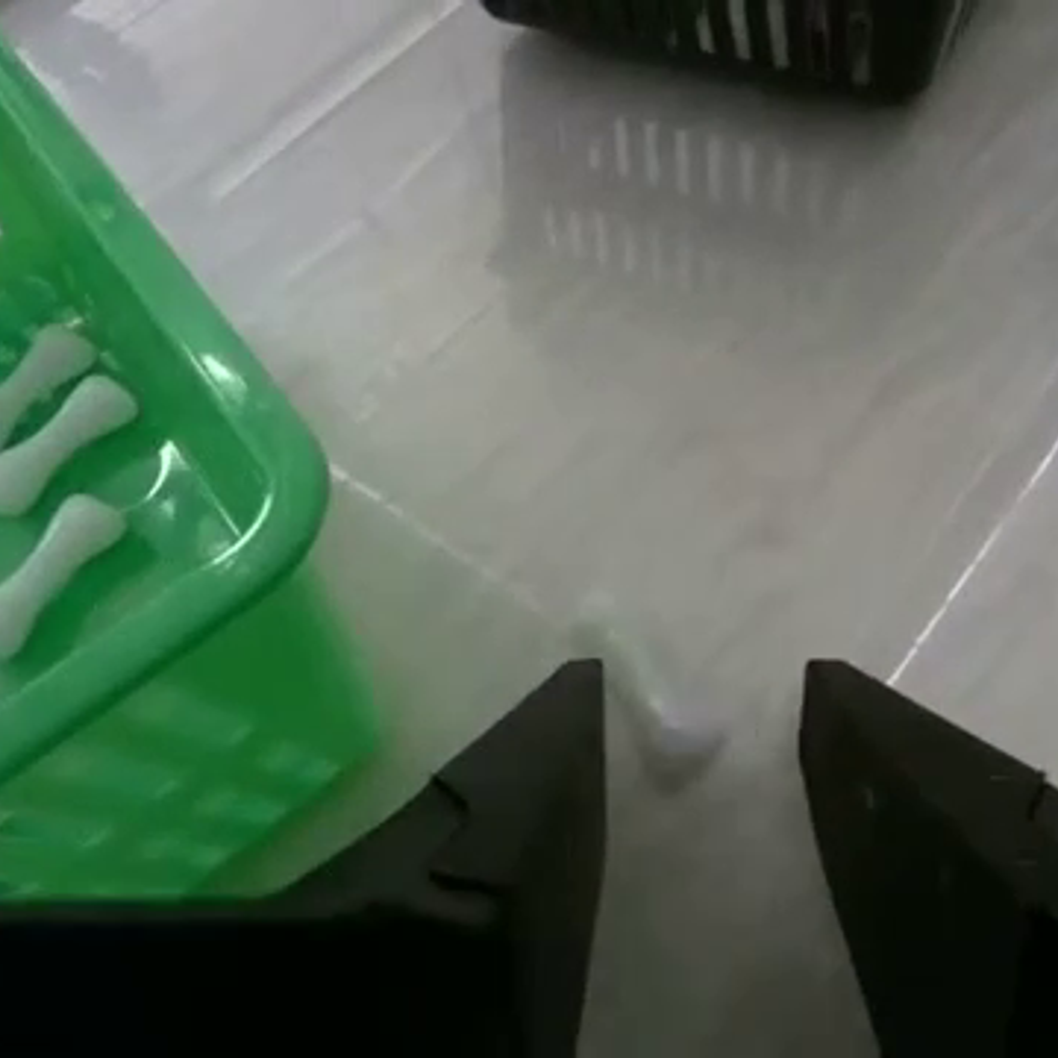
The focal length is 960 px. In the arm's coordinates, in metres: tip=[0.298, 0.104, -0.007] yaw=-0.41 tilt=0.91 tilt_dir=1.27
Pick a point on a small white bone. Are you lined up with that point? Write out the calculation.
Small white bone: pixel (674, 730)
Where the gripper would land if lowered straight down: (712, 715)
Gap right in the image: about -0.005 m
Gap up in the image: about -0.001 m
Image right, in the arm's axes = (cos(yaw), sin(yaw)) = (cos(-0.41), sin(-0.41)) = (0.917, -0.399)
Image up, in the arm's axes = (-sin(yaw), cos(yaw)) = (0.399, 0.917)
Move = gap right * image right + gap up * image up = -0.005 * (0.917, -0.399) + (-0.001) * (0.399, 0.917) = (-0.005, 0.001) m
New position = tip + move = (0.298, 0.104) + (-0.005, 0.001) = (0.293, 0.105) m
Length of the move = sqrt((-0.005)^2 + 0.001^2) = 0.005 m
Lined up (within 0.02 m)? 0.005 < 0.02, so yes
